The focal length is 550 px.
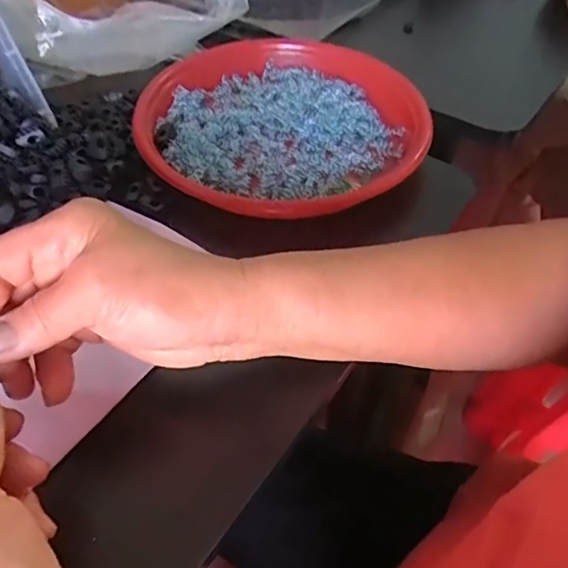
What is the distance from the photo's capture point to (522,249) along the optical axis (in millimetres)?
313

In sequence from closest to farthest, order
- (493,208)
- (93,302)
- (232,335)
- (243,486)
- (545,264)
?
(93,302)
(232,335)
(545,264)
(243,486)
(493,208)

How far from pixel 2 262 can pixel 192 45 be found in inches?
15.01

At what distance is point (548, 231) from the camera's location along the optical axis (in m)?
0.322

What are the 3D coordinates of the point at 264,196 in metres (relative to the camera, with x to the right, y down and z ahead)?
(-0.015, -0.066, 0.412)

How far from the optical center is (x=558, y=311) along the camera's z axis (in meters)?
0.301

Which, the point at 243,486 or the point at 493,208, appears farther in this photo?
the point at 493,208

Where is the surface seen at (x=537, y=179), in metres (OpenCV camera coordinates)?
(0.393, -0.162, 0.849)

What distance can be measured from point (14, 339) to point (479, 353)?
0.789 feet

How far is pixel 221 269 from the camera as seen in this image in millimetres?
255

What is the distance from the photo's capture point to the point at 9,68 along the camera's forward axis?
1.294ft

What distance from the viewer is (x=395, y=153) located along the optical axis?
1.488 feet

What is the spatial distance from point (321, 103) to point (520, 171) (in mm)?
491

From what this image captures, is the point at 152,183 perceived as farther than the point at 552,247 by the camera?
Yes

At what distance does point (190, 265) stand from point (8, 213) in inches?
7.56

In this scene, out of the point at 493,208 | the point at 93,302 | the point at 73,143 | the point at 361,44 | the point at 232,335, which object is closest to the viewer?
the point at 93,302

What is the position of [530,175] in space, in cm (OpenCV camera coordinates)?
(38.0, -16.7, 84.3)

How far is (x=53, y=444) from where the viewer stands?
0.295 m

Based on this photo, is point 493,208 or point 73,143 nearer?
point 73,143

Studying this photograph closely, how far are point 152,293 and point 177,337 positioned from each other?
24 millimetres

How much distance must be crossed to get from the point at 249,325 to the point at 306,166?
0.210 meters

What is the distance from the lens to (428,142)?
43.6cm

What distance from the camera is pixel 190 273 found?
0.808 ft
